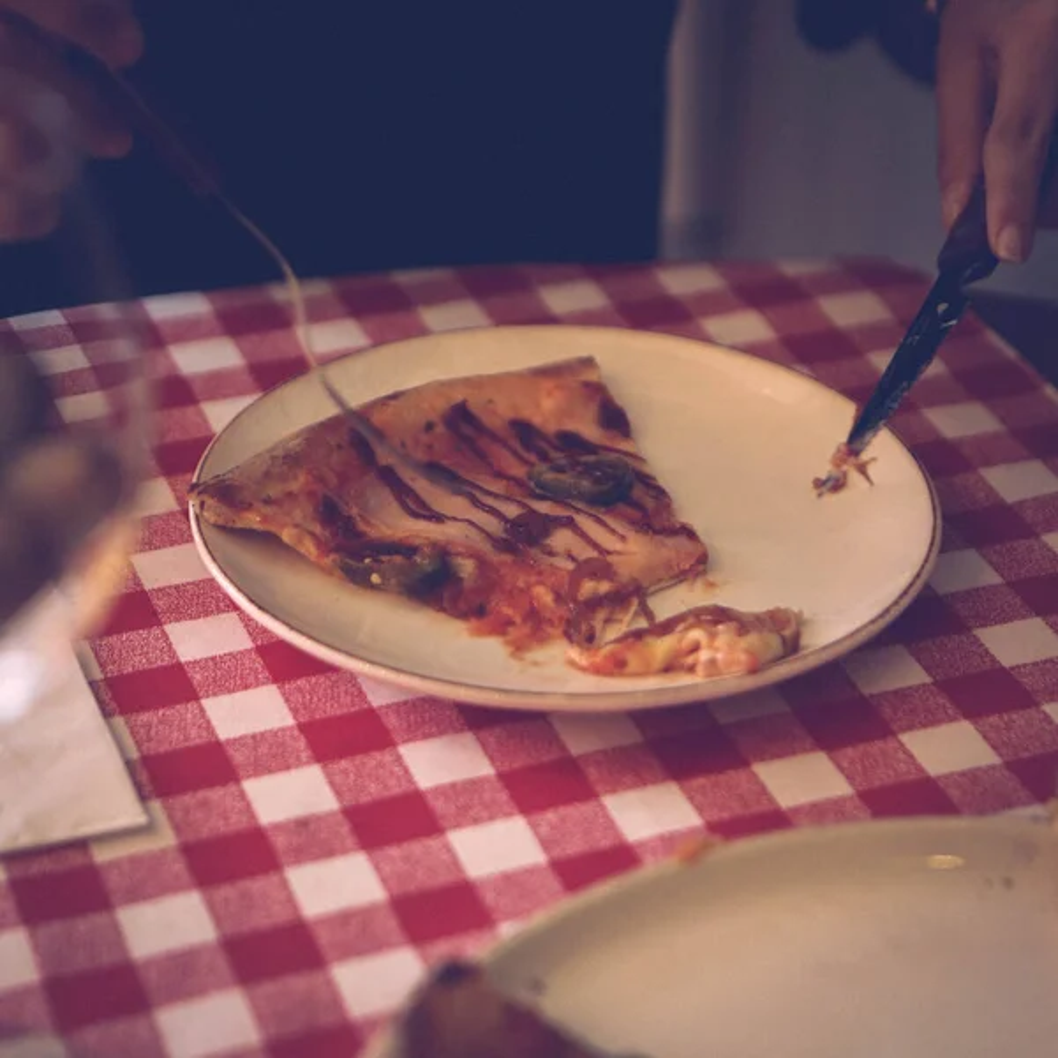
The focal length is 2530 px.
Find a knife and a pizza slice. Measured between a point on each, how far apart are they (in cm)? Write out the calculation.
Knife: at (923, 334), depth: about 96.6 cm
Pizza slice: at (501, 517), depth: about 91.9 cm
Offset in the image plane: about 17.5 cm
Depth offset = 96.6 - 91.9 = 4.7 cm
Distance = sqrt(offset in the image plane^2 + depth offset^2) = sqrt(17.5^2 + 4.7^2) = 18.1 cm
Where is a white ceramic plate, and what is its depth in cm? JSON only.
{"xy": [695, 454], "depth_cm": 97.1}
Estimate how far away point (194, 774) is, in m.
0.823
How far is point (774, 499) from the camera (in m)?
0.943
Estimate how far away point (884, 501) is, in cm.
93.2
